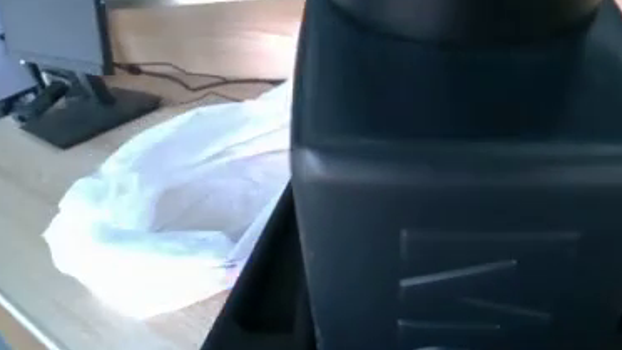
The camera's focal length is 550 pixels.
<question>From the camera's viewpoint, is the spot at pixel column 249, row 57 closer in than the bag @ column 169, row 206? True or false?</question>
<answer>False</answer>
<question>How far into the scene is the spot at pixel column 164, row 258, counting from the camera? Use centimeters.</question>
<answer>41.1 centimeters</answer>
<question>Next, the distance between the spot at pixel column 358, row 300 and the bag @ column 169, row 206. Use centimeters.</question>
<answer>54.3 centimeters</answer>
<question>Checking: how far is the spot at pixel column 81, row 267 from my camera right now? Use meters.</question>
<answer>0.428 meters</answer>
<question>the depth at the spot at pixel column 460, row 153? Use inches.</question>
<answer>1.9 inches</answer>
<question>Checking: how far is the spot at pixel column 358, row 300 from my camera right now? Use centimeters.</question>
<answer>6.0 centimeters</answer>
